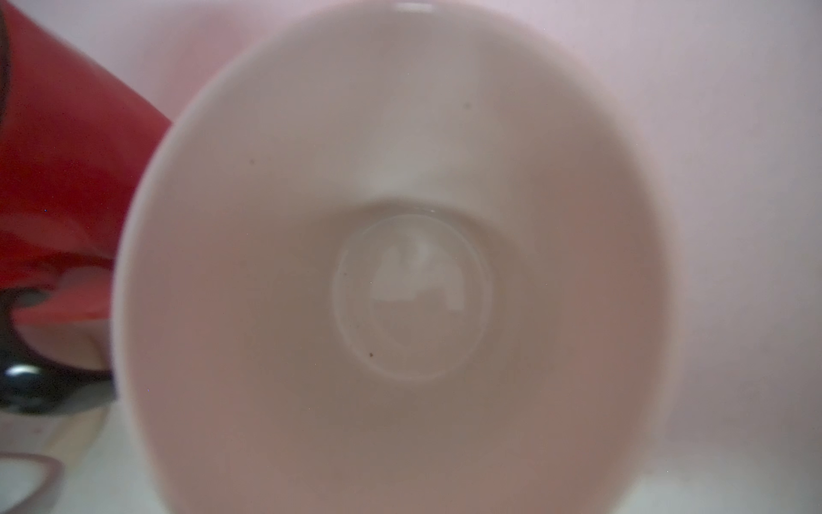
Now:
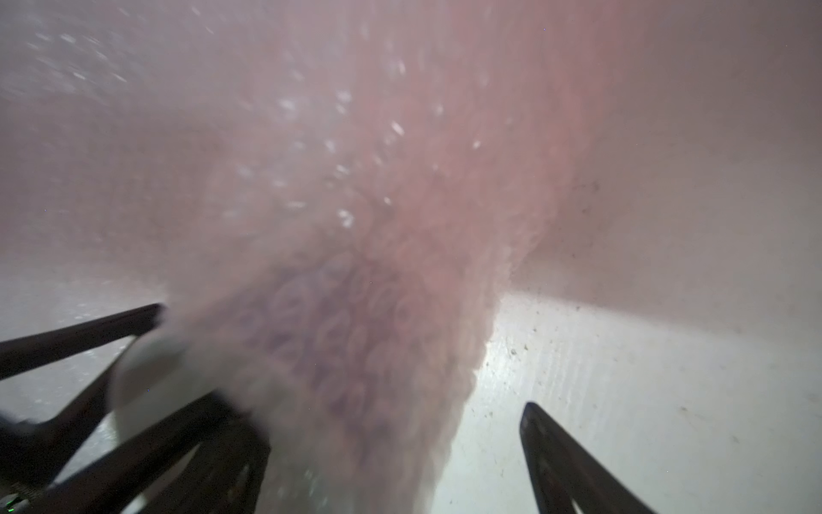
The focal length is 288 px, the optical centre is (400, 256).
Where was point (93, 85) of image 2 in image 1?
out of view
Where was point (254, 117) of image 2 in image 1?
out of view
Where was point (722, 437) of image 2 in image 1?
out of view
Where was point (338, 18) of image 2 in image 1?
out of view
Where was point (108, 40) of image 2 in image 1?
out of view
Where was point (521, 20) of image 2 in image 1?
out of view
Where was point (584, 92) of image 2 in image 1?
out of view
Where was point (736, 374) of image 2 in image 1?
out of view
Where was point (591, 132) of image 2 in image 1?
out of view
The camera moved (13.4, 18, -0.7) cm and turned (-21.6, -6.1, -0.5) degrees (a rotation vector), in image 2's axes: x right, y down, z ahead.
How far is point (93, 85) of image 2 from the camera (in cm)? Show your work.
Match in image 1: out of view, so can't triangulate
Depth ≈ 17.5 cm
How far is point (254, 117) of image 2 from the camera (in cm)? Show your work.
Match in image 1: out of view, so can't triangulate
Depth ≈ 15.4 cm
